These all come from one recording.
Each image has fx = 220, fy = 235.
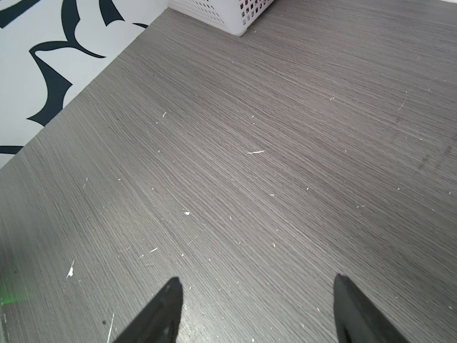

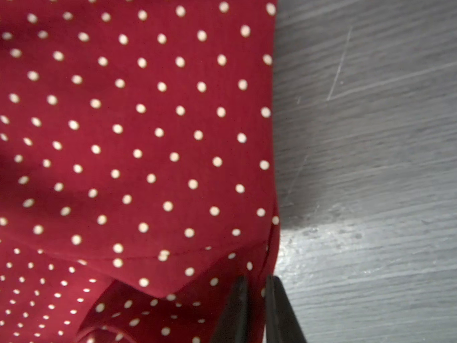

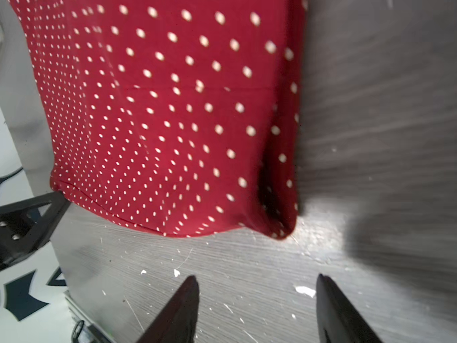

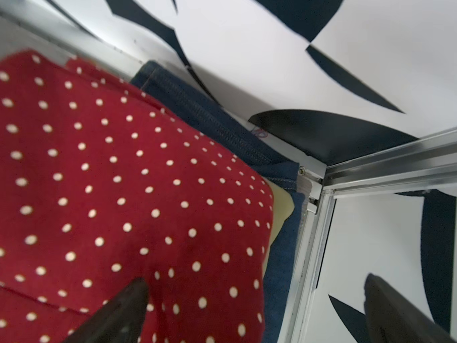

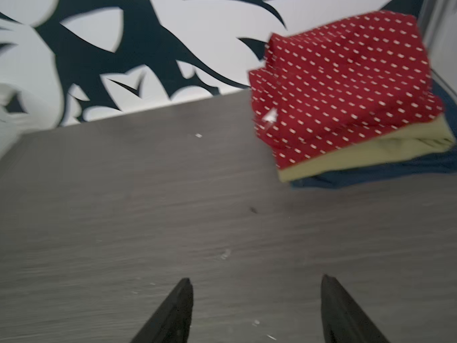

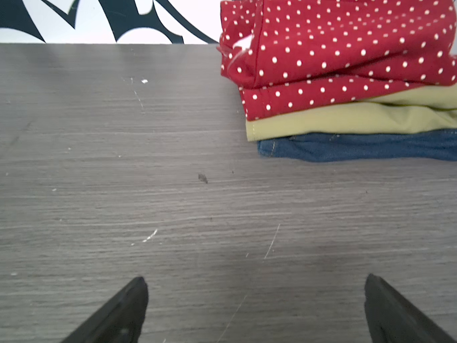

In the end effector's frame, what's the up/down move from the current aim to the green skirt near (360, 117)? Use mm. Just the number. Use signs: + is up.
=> 32
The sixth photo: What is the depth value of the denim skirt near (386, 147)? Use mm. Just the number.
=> 210
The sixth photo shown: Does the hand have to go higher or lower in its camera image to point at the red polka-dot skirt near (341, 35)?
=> up
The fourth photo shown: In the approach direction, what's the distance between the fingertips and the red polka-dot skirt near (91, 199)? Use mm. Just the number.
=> 36
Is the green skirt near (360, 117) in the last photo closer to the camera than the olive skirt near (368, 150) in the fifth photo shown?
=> yep
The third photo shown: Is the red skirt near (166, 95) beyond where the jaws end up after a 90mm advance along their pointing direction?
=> nope
